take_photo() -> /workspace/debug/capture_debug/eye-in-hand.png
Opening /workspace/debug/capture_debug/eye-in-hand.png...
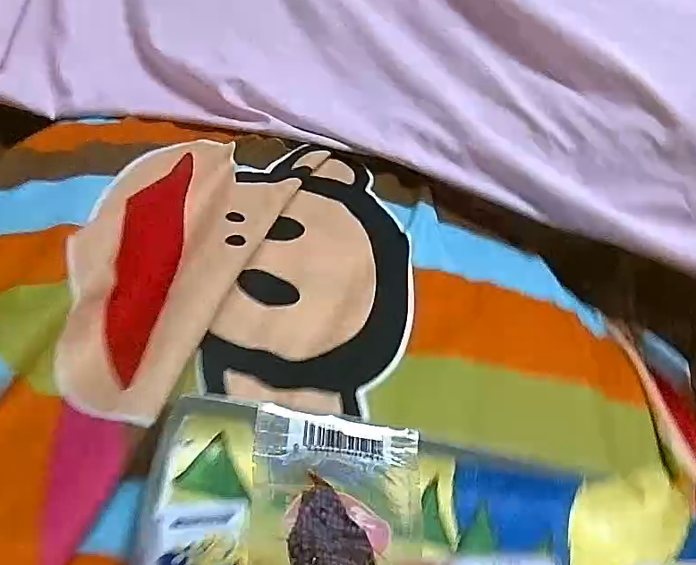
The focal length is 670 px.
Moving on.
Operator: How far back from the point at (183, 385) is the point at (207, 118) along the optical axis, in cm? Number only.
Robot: 24.7
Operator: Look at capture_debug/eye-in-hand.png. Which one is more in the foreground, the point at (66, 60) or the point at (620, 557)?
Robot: point at (620, 557)
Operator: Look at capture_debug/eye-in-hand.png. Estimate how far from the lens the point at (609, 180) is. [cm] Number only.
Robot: 62.0
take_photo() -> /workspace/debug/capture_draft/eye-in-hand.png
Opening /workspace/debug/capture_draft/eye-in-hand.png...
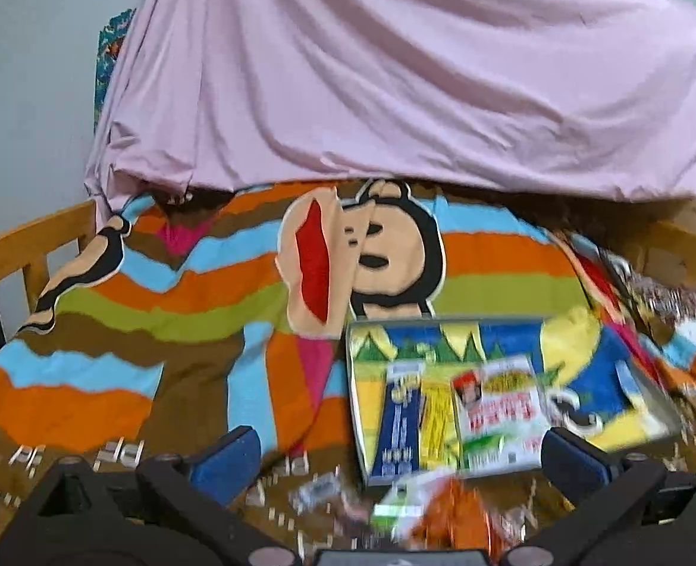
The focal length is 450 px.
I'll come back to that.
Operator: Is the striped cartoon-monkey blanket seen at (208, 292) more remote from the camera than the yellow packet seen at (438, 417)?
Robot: yes
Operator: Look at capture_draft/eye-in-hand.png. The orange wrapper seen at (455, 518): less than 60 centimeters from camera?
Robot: yes
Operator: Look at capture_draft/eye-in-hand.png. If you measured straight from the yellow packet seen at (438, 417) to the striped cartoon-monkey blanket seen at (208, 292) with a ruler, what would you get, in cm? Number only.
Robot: 33.6
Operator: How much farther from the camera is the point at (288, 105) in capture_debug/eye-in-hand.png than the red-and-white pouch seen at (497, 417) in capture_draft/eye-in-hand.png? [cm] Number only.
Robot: 21.7
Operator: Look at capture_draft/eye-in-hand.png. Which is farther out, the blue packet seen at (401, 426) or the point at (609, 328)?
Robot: point at (609, 328)
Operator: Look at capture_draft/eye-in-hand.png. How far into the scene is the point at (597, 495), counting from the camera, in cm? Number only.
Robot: 6.7
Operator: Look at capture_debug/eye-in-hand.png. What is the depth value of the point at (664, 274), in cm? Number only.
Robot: 87.0
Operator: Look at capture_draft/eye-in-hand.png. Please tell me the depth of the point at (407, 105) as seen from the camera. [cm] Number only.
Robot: 76.9
